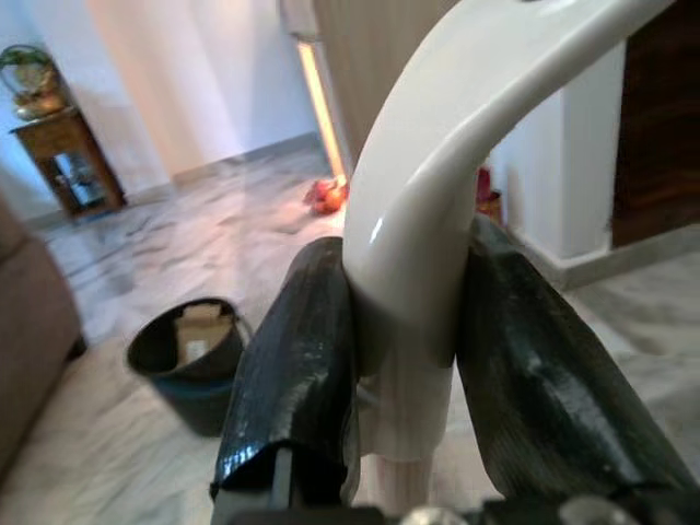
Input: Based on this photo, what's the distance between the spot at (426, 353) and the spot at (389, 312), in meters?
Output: 0.013 m
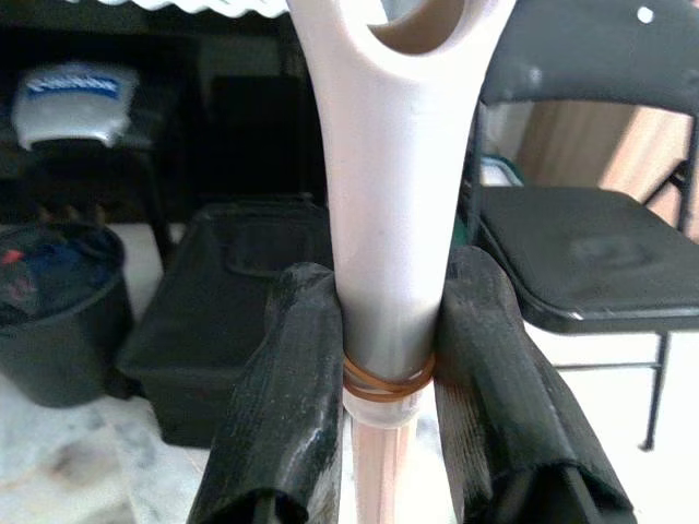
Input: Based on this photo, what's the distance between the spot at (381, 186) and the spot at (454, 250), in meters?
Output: 0.036 m
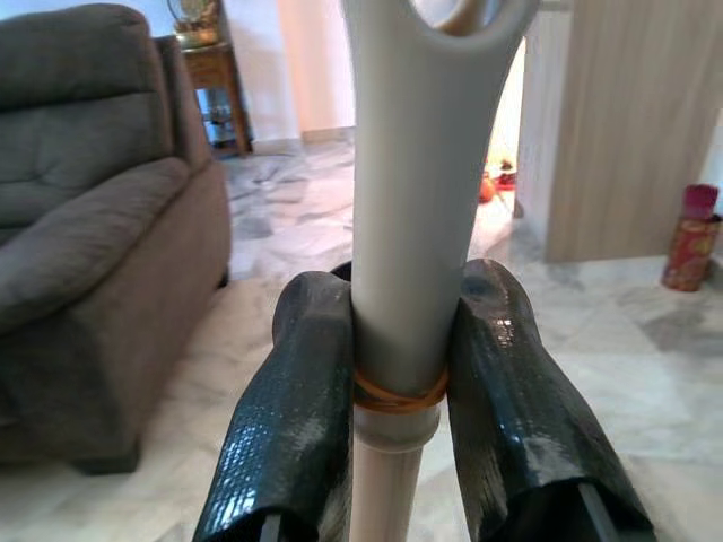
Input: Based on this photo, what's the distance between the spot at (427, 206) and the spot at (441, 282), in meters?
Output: 0.015 m
